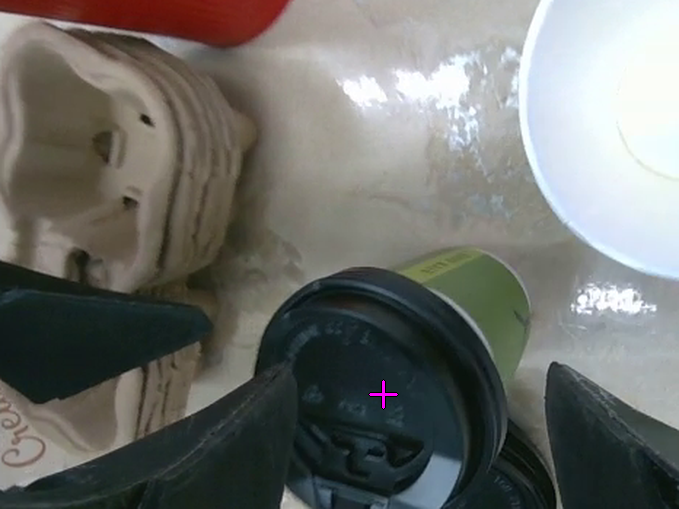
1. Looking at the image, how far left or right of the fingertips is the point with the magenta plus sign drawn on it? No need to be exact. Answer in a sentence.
My estimate is 1cm left.
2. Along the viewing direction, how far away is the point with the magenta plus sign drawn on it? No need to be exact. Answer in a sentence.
It's 17cm away.
